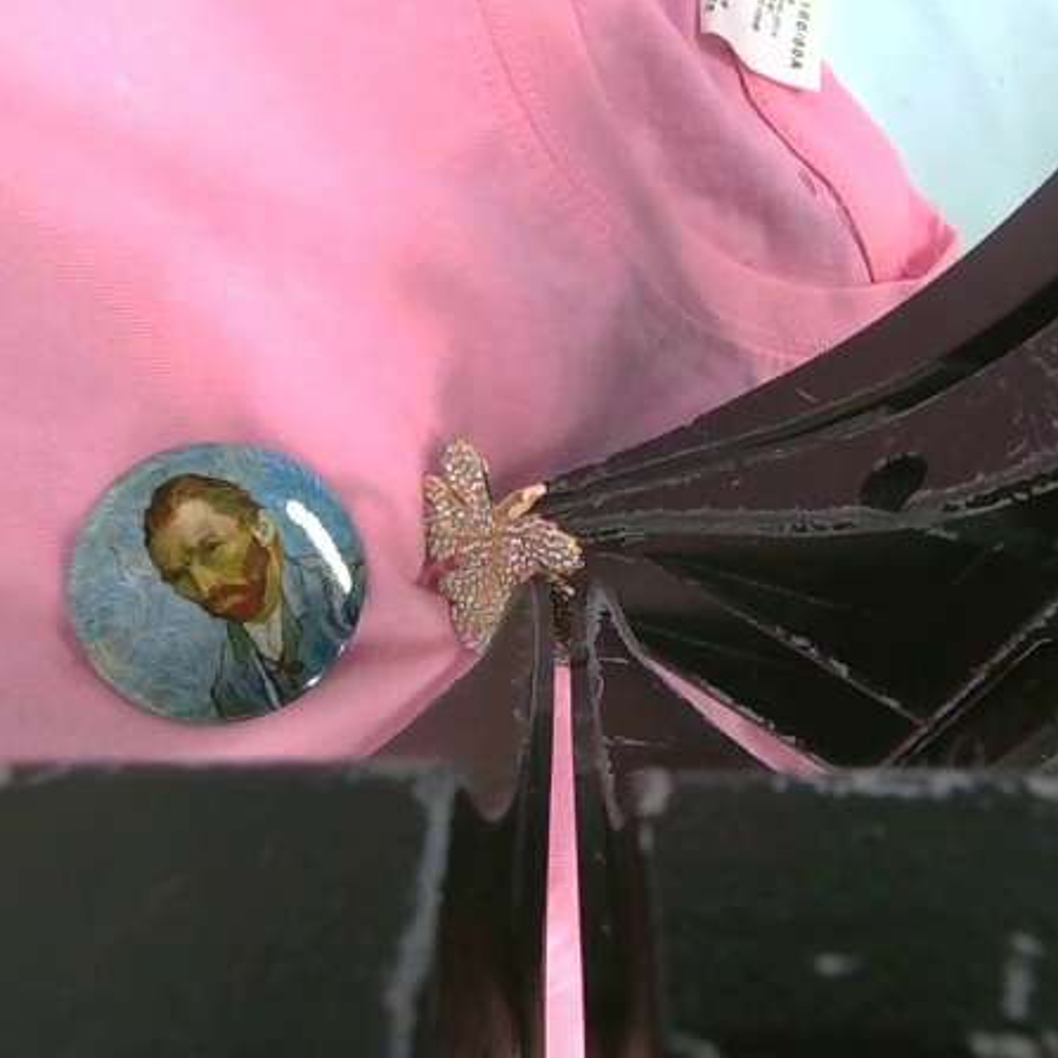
Horizontally in the photo, is the path from the round portrait badge to the small gold sparkly brooch to the right or to the left? -> right
With an aperture of 70 mm, is the gripper too narrow for the round portrait badge? -> No
